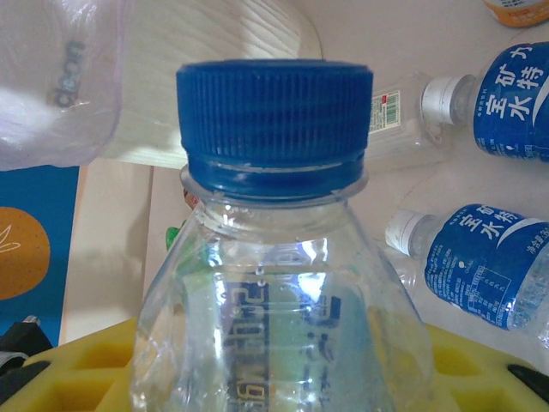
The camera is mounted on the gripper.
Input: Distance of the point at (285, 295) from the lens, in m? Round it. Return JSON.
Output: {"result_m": 0.07}
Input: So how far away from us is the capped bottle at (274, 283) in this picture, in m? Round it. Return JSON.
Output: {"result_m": 0.07}
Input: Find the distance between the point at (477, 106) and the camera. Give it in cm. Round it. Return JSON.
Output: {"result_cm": 19}
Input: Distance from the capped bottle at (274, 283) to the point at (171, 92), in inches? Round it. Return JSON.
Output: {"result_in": 9}
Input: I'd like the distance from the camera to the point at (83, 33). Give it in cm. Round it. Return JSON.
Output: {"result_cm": 21}
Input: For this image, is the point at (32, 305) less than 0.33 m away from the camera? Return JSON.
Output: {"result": false}
